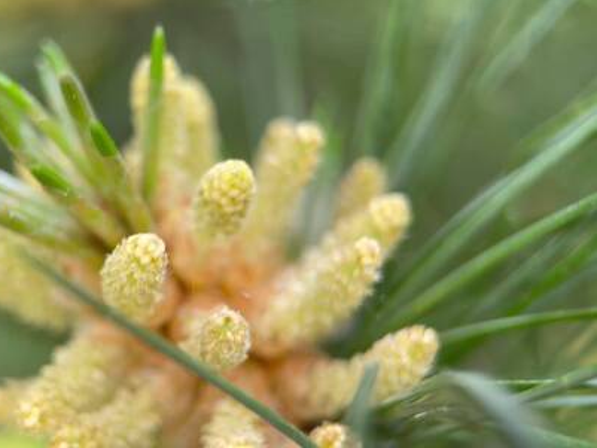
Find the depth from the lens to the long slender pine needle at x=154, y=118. Approx. 6.5 inches
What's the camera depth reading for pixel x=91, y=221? Approx. 6.3 inches
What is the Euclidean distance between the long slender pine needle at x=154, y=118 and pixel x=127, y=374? Approx. 1.1 inches
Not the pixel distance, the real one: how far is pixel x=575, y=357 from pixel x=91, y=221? Approx. 2.3 inches
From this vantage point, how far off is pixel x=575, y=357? Approx. 7.1 inches
